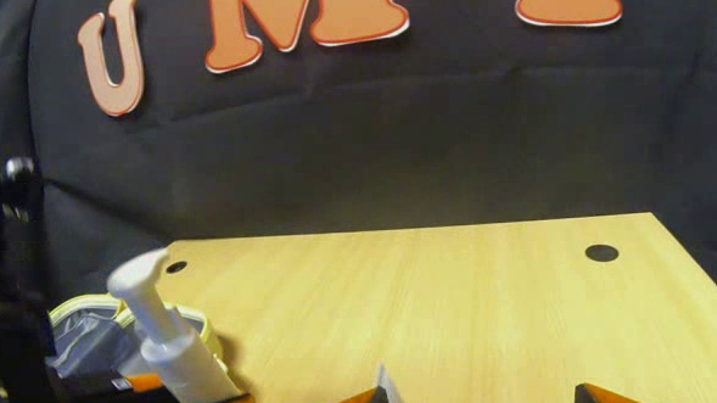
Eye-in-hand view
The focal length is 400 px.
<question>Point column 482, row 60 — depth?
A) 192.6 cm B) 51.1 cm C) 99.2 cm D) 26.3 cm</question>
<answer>B</answer>
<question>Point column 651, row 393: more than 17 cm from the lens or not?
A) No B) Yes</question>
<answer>B</answer>
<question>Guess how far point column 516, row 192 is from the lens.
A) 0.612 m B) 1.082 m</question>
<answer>A</answer>
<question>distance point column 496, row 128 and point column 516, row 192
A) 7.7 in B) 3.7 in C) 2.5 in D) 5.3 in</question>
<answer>D</answer>
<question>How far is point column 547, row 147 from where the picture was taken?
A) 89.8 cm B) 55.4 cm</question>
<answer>B</answer>
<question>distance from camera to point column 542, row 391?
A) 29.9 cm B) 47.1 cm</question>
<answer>A</answer>
